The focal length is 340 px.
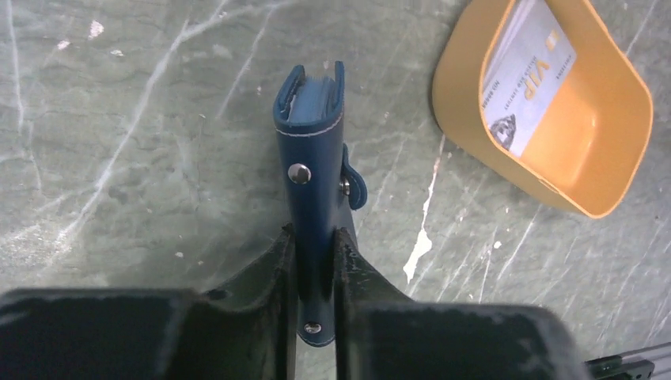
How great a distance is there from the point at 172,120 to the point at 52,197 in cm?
5.7

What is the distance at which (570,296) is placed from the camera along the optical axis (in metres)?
0.345

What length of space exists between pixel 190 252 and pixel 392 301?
12.8 centimetres

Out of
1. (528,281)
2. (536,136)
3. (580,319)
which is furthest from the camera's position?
(580,319)

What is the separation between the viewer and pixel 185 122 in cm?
15.5

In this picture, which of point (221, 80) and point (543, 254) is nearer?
point (221, 80)

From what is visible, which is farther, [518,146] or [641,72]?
[641,72]

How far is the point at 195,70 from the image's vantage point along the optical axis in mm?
153

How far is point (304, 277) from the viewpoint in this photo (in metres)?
0.131

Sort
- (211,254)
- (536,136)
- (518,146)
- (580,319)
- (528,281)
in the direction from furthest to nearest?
(580,319) > (528,281) > (536,136) > (518,146) > (211,254)

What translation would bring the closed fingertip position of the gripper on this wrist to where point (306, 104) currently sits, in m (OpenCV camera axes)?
(-0.003, -0.044, -0.044)

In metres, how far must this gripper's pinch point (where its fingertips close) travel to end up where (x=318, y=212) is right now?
0.041

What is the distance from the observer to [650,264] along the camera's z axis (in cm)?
41.6

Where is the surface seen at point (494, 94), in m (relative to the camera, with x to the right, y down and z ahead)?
(0.094, -0.057, 0.200)

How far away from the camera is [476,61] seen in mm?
173

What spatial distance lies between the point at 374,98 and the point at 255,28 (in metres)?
0.074

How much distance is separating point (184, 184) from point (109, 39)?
0.066 meters

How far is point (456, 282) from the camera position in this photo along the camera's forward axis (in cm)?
26.2

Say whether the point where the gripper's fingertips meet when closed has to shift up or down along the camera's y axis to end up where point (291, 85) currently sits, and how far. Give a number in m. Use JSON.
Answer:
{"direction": "up", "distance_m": 0.054}

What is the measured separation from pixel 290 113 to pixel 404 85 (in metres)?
0.122

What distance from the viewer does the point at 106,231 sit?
151mm

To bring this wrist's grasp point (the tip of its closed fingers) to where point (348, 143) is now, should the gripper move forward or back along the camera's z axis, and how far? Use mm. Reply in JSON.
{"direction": "forward", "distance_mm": 46}

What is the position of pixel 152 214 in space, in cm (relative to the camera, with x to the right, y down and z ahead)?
(-8.5, 1.1, 15.8)

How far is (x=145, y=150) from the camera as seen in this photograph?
151 millimetres

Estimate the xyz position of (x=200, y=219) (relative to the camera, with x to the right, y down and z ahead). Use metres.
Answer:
(-0.066, 0.014, 0.168)

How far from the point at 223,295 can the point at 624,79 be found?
307 mm

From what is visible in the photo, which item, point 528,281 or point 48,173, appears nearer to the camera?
point 48,173
